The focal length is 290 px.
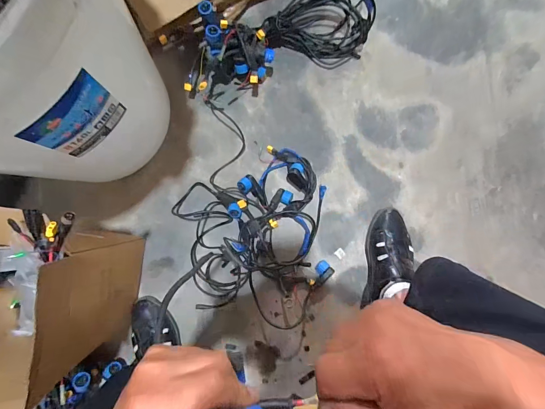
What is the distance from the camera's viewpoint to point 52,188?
2.127 feet

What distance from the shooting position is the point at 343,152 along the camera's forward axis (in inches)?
28.82

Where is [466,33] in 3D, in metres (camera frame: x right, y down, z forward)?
(0.488, -0.434, 0.766)

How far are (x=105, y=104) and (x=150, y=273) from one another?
421 mm

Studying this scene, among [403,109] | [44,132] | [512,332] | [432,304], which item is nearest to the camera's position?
[44,132]

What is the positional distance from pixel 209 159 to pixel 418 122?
1.705ft

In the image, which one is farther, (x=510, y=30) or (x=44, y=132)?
(x=510, y=30)

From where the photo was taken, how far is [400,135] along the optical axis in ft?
2.418

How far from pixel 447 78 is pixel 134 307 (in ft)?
3.086

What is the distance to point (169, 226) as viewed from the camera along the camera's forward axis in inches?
27.61

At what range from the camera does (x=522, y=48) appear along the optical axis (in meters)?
0.752

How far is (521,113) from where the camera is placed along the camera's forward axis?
751 mm

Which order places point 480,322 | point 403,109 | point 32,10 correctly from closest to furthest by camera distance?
point 32,10 < point 480,322 < point 403,109

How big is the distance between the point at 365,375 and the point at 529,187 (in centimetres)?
80.0

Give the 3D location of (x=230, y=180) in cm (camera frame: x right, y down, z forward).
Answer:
(-10.4, -5.9, 70.6)

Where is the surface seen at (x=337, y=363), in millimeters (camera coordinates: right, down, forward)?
(42, 104, 199)

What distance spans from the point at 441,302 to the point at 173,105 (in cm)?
69.4

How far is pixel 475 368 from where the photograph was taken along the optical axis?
0.590ft

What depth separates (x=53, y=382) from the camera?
0.394m

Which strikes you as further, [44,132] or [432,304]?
[432,304]

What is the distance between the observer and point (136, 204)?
693mm

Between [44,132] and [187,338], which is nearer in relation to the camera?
[44,132]

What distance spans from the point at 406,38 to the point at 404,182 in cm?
36.5
